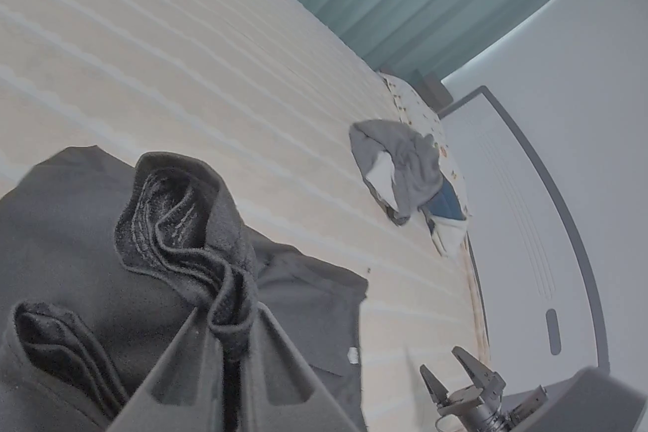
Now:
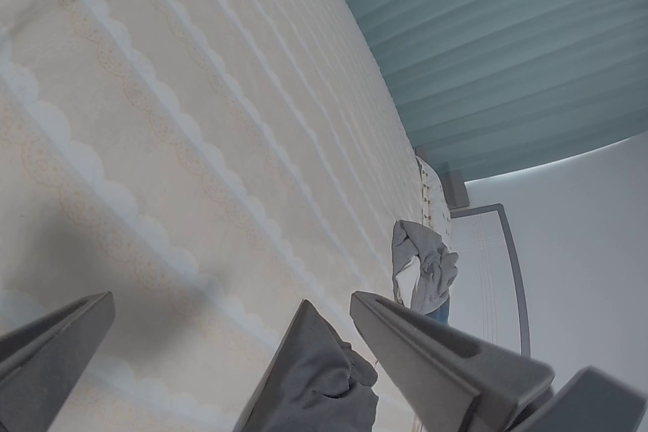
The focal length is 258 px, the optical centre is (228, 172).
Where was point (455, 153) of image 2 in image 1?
[420, 57]
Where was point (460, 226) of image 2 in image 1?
[452, 122]
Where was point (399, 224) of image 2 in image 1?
[354, 127]
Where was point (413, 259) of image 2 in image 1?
[380, 156]
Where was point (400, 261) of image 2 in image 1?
[365, 162]
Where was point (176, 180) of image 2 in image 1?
[13, 120]
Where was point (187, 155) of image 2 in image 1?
[22, 102]
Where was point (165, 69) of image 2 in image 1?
[2, 56]
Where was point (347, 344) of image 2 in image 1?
[289, 248]
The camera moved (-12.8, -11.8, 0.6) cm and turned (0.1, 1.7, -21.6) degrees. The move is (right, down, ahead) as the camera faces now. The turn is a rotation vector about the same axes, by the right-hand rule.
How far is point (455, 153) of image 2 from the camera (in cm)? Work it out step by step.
Match in image 1: (420, 57)
Lens distortion: too large to triangulate
Estimated depth ≈ 135.9 cm
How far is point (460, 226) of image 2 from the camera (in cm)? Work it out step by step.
Match in image 1: (452, 122)
Lens distortion: too large to triangulate
Estimated depth ≈ 117.0 cm
